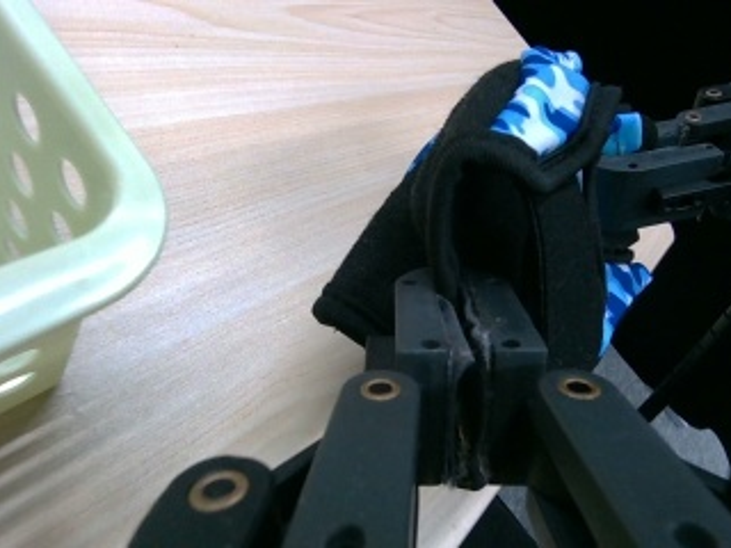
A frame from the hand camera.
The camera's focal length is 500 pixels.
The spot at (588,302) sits 8.9 cm from the camera.
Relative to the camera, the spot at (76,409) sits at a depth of 13.6 cm.
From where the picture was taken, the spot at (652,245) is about 37.2 cm away.
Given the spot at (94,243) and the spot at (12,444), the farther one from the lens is the spot at (12,444).
